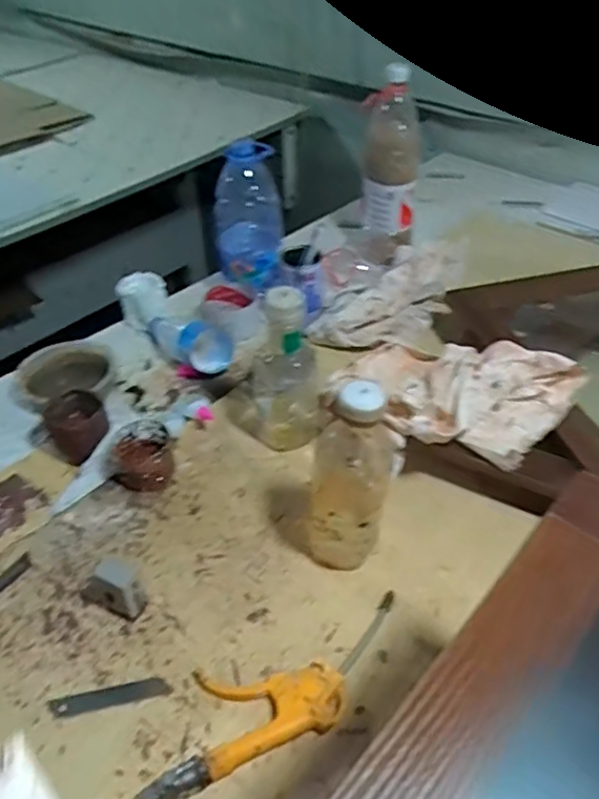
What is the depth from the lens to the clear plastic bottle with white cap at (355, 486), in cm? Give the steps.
Edge pixels: (365, 379), (337, 570)
True size across the view ~ 17.5 cm
Size in the image = sqrt((365 - 337)**2 + (570 - 379)**2) = 193 px
Focal length ~ 630 px
Distance = focal length * true size / size in the image = 630 * 17.5 / 193 = 57.1 cm
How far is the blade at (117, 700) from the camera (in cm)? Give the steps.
Edge pixels: (50, 711), (168, 683)
True size across the view ~ 10.4 cm
Size in the image = sqrt((168 - 50)**2 + (711 - 683)**2) = 121 px
Distance = focal length * true size / size in the image = 630 * 10.4 / 121 = 54.1 cm
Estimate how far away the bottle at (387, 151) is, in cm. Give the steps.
Edge pixels: (394, 62), (385, 264)
True size across the view ~ 32.3 cm
Size in the image = sqrt((394 - 385)**2 + (264 - 62)**2) = 202 px
Distance = focal length * true size / size in the image = 630 * 32.3 / 202 = 100.7 cm
